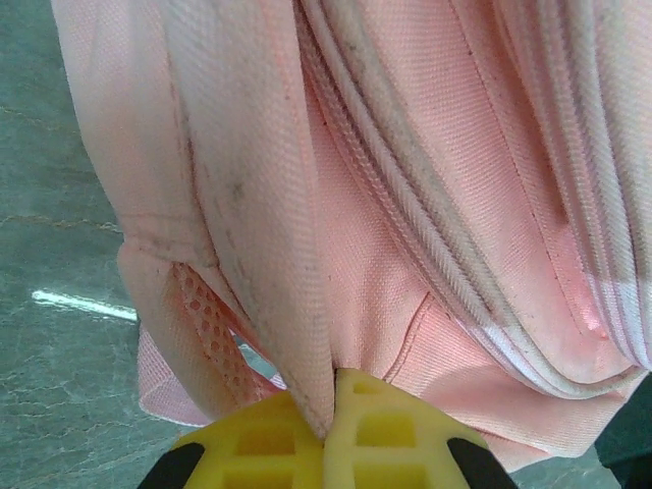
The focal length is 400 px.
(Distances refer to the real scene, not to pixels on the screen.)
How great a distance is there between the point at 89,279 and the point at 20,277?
2.2cm

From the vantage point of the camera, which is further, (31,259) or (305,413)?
(31,259)

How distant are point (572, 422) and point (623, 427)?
0.292 ft

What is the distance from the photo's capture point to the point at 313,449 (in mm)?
65

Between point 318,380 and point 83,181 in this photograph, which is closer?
point 318,380

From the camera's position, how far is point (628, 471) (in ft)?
0.67

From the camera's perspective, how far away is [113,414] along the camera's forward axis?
0.18 metres

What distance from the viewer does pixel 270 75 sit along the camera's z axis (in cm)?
6.0

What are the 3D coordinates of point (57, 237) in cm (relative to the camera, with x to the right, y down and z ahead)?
(-9.8, -0.3, 14.8)

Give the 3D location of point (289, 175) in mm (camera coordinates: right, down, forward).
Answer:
(-5, -11, 64)

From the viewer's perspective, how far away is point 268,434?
0.07 meters

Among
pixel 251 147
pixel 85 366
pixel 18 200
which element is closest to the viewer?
pixel 251 147

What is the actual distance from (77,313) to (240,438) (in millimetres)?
125

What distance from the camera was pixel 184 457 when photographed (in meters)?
0.06

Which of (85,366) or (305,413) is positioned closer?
(305,413)

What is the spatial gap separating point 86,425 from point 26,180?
10.8 cm

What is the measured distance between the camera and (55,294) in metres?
0.15

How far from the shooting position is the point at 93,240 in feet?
0.50

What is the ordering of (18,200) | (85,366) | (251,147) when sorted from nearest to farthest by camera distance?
(251,147) < (18,200) < (85,366)

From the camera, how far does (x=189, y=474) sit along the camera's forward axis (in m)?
0.06

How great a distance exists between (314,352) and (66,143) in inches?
4.90

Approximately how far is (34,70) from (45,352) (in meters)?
0.11

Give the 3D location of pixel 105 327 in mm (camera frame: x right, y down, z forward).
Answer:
(-90, 34, 165)
